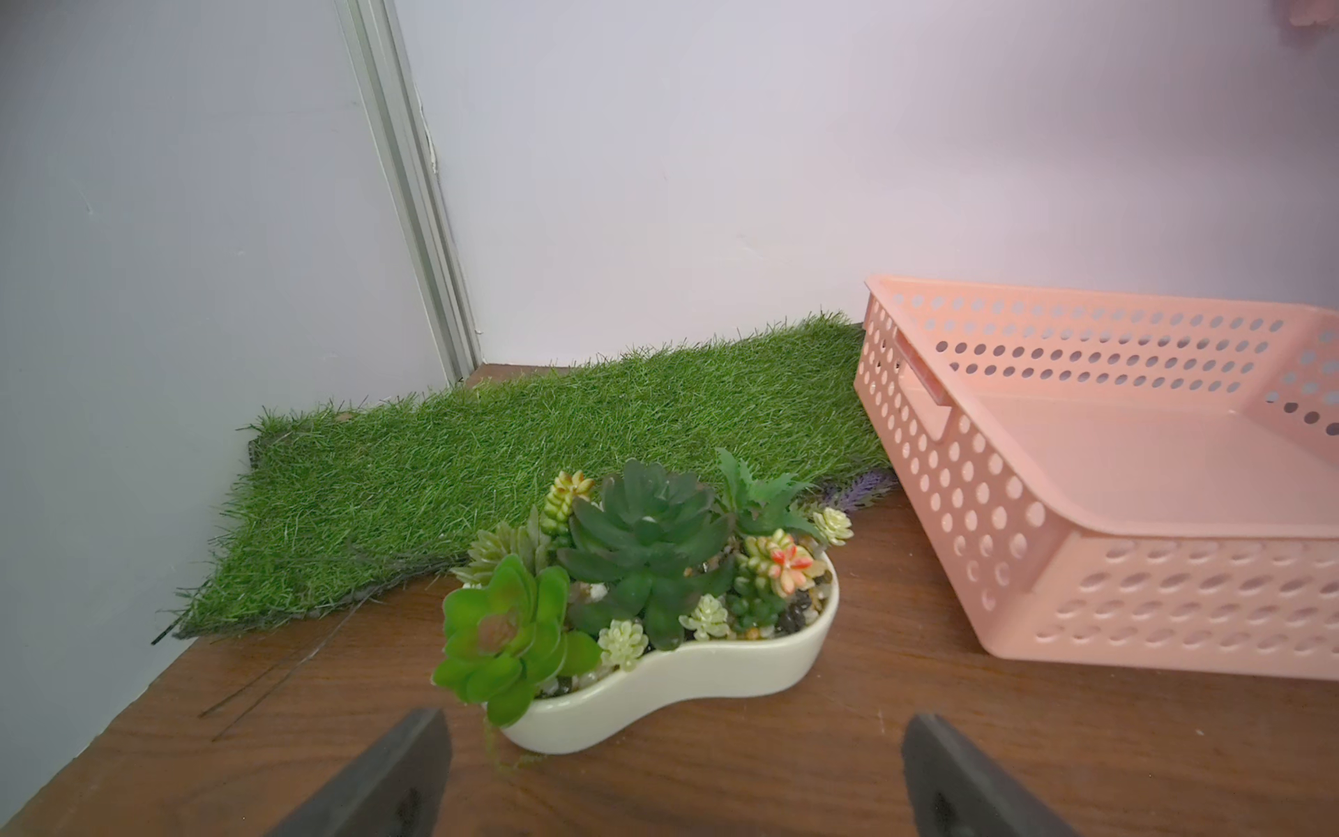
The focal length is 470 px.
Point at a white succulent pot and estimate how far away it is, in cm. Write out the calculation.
Position in the image: (718, 667)
Endpoints: (533, 751), (833, 618)
Size in pixels = sqrt((833 - 533)**2 + (751 - 618)**2) = 328 px
Actual size ~ 13.9 cm
Depth = focal length * actual size / size in pixels = 470 * 13.9 / 328 = 19.9 cm
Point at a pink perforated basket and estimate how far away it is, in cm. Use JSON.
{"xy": [1109, 437], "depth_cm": 35.2}
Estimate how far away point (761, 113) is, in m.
0.390
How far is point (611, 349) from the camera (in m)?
0.521
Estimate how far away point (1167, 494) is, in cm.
30.0
